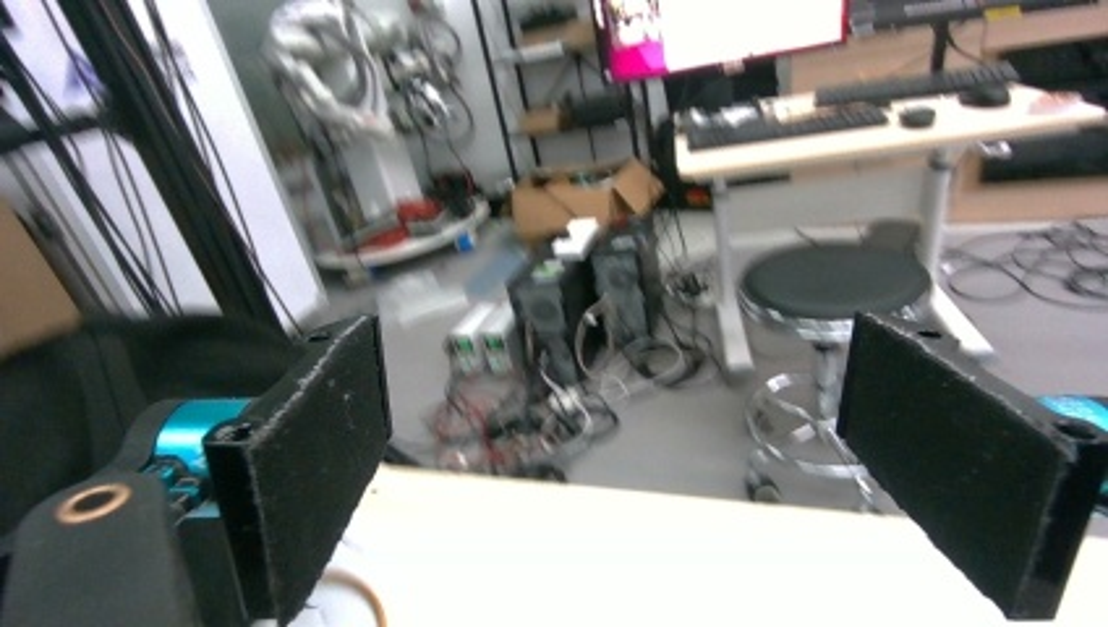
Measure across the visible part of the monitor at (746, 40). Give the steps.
Actual size ≈ 61.8 cm
Opposite edges: (599, 40), (842, 40)
Apparent size = 842 − 599 = 243 px
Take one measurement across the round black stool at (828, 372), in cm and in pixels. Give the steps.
Actual size ≈ 47.5 cm
Opposite edges: (824, 477), (835, 245)
Apparent size = √((835 − 824)² + (477 − 245)²) = 232 px
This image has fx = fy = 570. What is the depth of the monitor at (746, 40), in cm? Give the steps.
Distance = focal length × actual size / apparent size = 570 × 61.8 / 243 = 145.0 cm
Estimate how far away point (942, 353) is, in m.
0.079
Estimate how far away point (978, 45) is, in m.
1.927
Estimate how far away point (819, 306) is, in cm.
94.1
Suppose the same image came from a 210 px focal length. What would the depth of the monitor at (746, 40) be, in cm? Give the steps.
Distance = focal length × actual size / apparent size = 210 × 61.8 / 243 = 53.4 cm
